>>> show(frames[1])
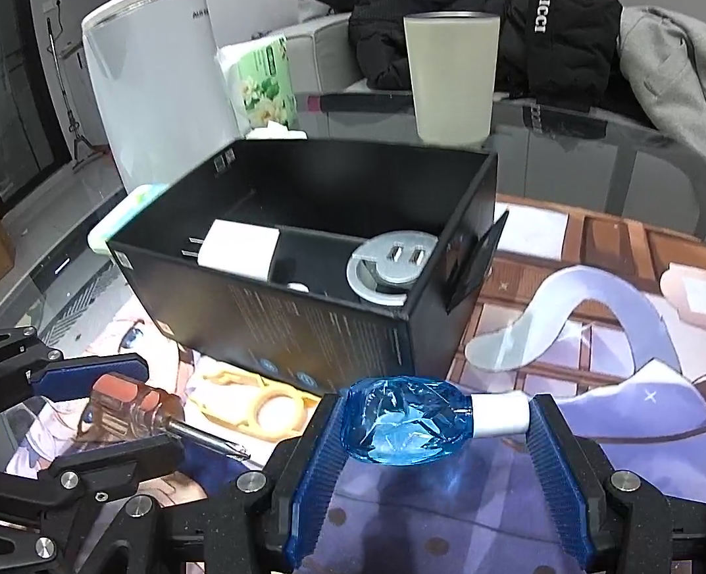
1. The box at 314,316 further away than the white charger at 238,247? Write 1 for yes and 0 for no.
0
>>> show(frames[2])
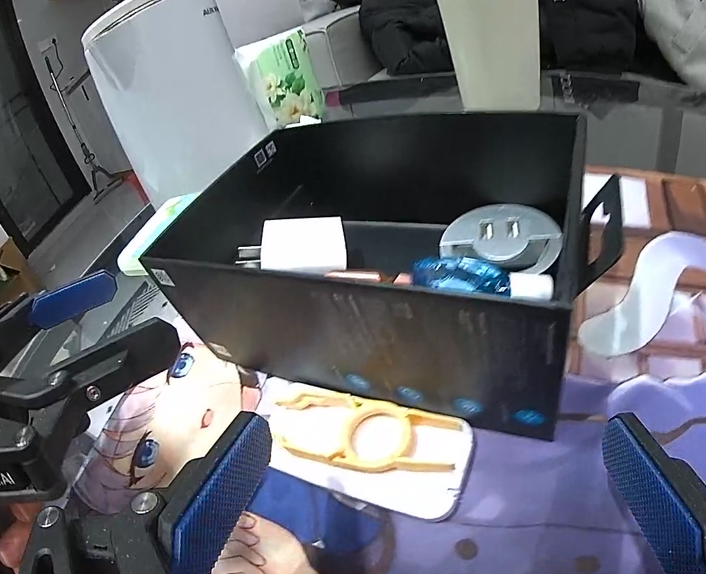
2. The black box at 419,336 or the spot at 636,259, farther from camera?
spot at 636,259
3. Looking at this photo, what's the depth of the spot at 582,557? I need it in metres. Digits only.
0.091
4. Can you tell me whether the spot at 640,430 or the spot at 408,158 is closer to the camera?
spot at 640,430
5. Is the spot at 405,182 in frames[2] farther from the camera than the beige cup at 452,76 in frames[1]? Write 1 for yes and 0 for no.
0
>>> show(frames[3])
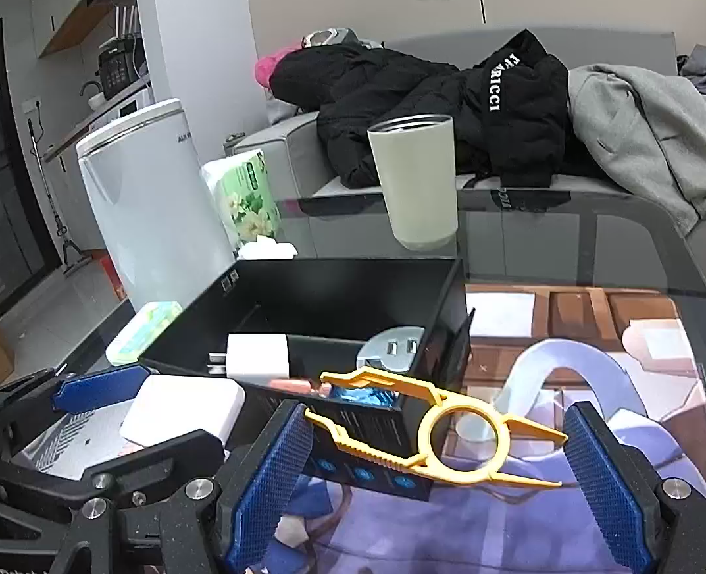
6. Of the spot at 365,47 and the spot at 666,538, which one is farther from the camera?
spot at 365,47
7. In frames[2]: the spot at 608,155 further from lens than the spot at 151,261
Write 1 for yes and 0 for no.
1
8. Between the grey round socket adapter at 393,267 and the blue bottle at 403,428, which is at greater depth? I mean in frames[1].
grey round socket adapter
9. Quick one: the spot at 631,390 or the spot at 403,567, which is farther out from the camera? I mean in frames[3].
spot at 631,390
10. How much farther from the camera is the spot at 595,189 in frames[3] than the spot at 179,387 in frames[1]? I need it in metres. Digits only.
0.445
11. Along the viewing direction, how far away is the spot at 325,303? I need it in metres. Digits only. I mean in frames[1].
0.125
